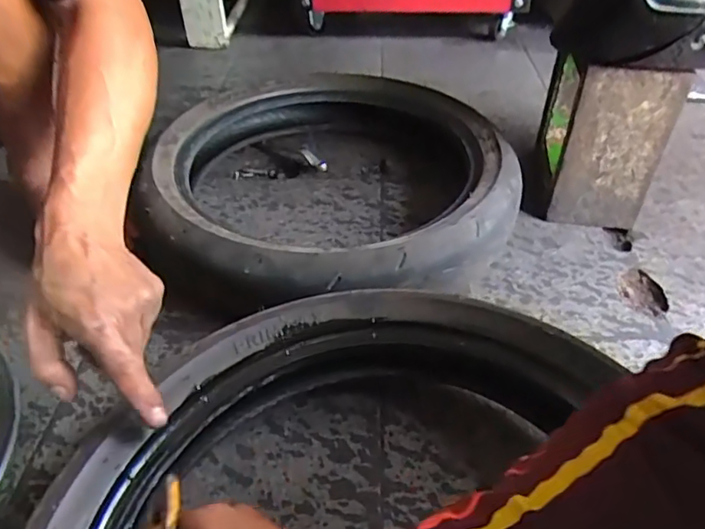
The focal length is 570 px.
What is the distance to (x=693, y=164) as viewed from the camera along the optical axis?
80.8 cm

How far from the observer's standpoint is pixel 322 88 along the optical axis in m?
0.832

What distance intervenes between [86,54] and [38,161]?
0.830ft

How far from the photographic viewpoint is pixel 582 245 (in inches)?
26.91

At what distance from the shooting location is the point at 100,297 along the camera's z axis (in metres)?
0.393

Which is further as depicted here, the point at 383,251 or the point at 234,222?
the point at 234,222

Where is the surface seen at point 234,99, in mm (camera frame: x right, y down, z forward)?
(-168, -234, 804)

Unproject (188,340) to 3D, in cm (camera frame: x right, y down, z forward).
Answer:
(-16.7, 7.7, 57.8)

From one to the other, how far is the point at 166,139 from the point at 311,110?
0.807ft

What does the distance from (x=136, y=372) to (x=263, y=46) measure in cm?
96.6

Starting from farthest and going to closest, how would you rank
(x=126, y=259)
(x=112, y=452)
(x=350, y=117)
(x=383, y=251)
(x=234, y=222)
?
(x=350, y=117)
(x=234, y=222)
(x=383, y=251)
(x=126, y=259)
(x=112, y=452)

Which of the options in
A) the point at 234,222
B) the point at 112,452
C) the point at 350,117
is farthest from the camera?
the point at 350,117

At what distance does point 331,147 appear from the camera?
859 millimetres

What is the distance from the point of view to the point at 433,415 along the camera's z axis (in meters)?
0.501

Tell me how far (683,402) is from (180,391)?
1.076ft

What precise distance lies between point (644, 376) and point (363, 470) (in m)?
0.265

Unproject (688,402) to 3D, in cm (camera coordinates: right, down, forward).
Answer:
(15.0, 6.1, 25.3)

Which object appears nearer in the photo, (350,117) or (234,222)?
(234,222)

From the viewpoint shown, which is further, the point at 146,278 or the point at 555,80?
the point at 555,80

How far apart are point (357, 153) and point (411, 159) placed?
0.268ft

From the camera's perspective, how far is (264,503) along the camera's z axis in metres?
0.451

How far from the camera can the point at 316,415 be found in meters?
0.510

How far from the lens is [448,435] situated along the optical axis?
48.8cm
